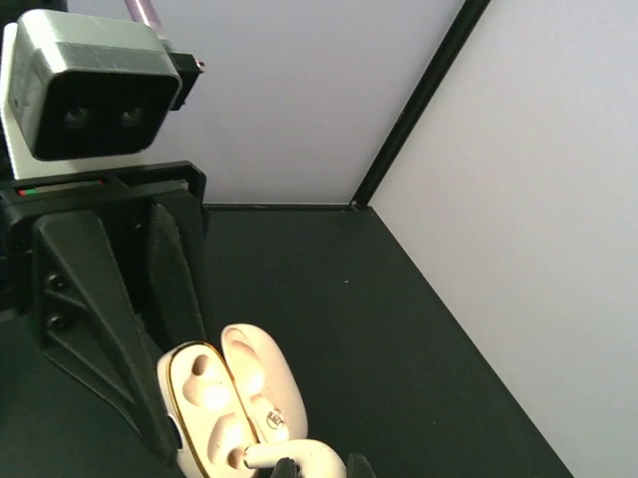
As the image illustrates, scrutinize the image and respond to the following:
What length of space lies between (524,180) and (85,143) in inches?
28.01

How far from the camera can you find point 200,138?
71.9 centimetres

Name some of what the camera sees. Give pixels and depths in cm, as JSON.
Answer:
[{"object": "case", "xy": [208, 403], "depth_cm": 14.4}, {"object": "earbud", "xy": [298, 456], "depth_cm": 11.2}]

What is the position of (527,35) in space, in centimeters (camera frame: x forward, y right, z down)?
(70.1, 33.9, -33.1)

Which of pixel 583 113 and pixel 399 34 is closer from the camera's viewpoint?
pixel 583 113

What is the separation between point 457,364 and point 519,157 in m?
0.36

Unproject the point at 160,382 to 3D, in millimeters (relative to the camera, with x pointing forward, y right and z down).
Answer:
(146, -54, 49)

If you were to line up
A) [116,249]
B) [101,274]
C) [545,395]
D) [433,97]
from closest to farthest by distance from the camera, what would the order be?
[101,274] → [116,249] → [545,395] → [433,97]

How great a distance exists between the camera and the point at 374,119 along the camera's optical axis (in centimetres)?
87.9

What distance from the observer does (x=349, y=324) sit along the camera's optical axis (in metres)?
0.70

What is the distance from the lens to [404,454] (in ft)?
1.86

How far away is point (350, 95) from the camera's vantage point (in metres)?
0.80

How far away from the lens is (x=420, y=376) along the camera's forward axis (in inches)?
26.70

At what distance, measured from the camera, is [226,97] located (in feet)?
2.25

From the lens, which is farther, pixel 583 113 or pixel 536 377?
pixel 536 377

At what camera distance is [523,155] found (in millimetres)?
714

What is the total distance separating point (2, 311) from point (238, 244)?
571mm

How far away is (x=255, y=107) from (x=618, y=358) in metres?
0.67
